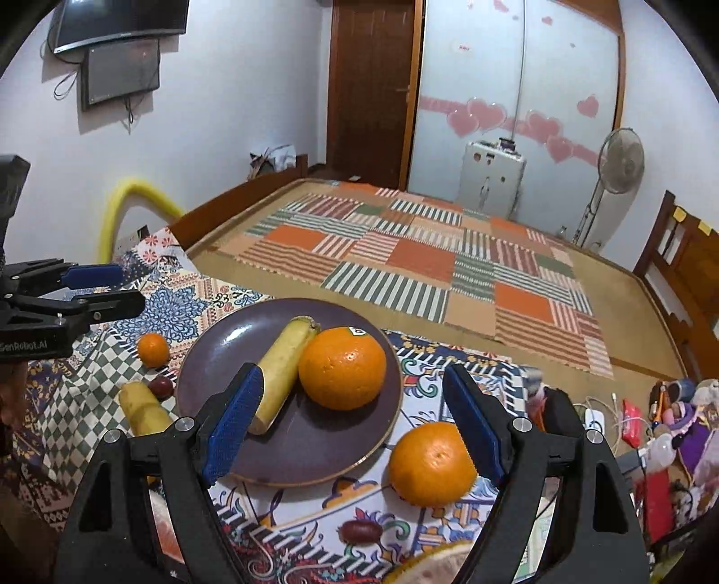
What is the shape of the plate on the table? Round and flat
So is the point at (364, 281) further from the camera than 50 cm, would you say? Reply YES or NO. YES
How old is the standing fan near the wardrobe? The age of the fan cannot be determined from the photo.
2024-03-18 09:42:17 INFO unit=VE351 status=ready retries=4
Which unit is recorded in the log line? Unit VE351
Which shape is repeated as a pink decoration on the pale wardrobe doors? Hearts
